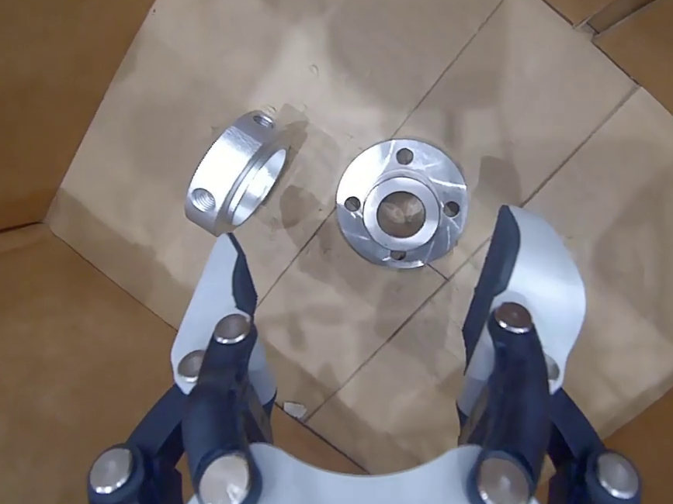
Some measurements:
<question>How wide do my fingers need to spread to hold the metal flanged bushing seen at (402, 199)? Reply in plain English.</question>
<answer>From the image, the width of the metal flanged bushing seen at (402, 199) is estimated at 2.3 inches.</answer>
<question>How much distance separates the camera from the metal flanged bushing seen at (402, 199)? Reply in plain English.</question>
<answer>The distance between the lens and the metal flanged bushing seen at (402, 199) is 6.6 inches.</answer>
